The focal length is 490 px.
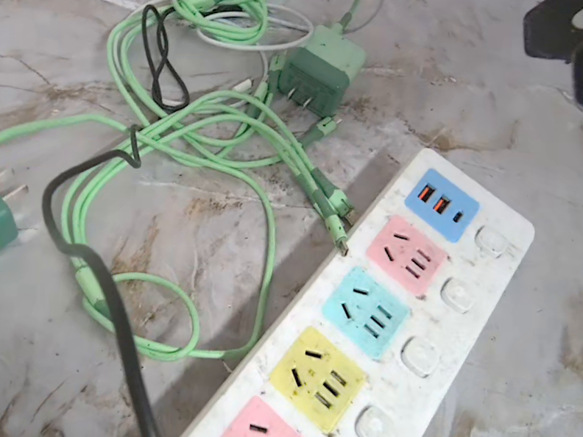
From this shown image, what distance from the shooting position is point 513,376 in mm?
294

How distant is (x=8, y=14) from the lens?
1.016 ft

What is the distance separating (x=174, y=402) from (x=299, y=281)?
0.313 feet

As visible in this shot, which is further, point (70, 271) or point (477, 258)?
point (477, 258)

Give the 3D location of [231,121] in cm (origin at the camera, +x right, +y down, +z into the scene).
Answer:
(-4.2, -5.7, 32.4)

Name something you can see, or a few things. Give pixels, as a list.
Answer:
- black cable (103, 273)

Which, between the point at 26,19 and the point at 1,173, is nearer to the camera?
the point at 1,173

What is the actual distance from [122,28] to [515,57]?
0.31m

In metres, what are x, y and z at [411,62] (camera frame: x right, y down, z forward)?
(0.085, -0.108, 0.411)

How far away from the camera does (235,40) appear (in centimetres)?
35.1

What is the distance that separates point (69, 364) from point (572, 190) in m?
0.35

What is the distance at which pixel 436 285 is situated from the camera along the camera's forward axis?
0.883ft

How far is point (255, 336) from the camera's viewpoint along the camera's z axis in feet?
0.83

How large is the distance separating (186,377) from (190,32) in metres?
0.23

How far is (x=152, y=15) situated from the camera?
0.35 meters

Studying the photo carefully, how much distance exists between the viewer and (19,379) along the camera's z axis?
0.20m

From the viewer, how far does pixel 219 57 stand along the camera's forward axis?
1.149 ft

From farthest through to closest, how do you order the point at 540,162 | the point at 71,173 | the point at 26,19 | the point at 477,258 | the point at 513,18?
the point at 513,18 > the point at 540,162 > the point at 26,19 > the point at 477,258 > the point at 71,173
